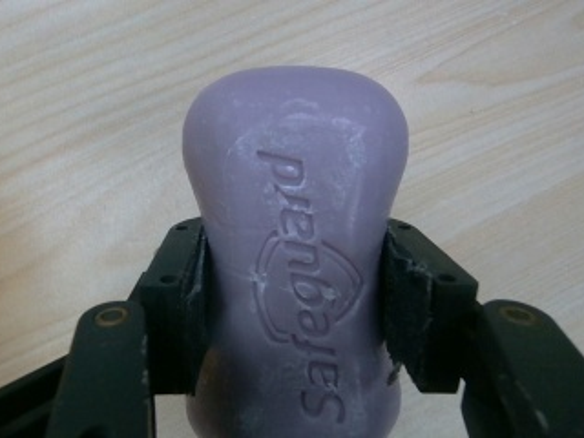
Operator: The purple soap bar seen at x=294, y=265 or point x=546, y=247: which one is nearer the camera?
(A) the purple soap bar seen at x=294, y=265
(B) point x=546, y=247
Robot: A
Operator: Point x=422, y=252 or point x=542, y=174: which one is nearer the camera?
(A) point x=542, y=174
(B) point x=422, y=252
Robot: B
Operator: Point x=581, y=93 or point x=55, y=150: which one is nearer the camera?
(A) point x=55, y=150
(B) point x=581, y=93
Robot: A
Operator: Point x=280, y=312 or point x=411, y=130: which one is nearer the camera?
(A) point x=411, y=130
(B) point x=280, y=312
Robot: B
